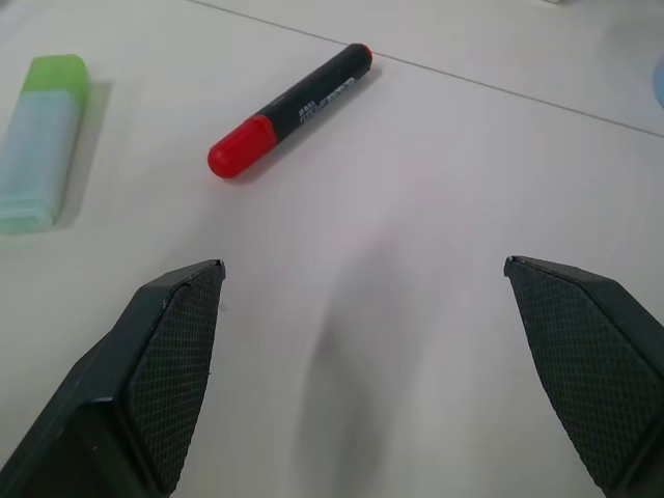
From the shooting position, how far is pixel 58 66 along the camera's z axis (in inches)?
8.14

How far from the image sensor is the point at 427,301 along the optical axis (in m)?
0.16

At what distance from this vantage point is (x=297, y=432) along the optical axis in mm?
129

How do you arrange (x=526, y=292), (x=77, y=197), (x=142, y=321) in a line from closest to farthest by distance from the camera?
(x=142, y=321), (x=526, y=292), (x=77, y=197)

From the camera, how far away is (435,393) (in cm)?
13.7

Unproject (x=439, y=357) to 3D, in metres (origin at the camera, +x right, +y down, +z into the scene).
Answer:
(0.039, 0.038, 0.144)

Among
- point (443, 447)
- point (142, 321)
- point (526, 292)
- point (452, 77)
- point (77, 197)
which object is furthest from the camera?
point (452, 77)

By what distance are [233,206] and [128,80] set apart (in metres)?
0.12

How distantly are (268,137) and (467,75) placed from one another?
147 millimetres

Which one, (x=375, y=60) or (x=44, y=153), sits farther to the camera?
(x=375, y=60)

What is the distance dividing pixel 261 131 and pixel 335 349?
0.337 ft

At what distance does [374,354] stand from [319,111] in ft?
0.46

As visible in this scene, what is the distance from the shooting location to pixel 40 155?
7.27 inches

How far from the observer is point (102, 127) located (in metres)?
0.21

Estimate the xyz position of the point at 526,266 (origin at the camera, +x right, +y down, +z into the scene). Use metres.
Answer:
(0.044, 0.004, 0.091)

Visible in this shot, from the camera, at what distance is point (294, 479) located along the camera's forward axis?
12.0 centimetres

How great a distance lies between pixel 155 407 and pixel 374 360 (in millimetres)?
93

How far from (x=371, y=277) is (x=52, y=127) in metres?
0.16

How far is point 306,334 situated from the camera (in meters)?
0.15

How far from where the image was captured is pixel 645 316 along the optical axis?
2.57 inches

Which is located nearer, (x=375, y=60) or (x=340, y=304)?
(x=340, y=304)

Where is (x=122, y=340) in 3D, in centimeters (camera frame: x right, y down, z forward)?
(-3.1, 1.4, 6.2)

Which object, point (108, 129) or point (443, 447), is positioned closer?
point (443, 447)
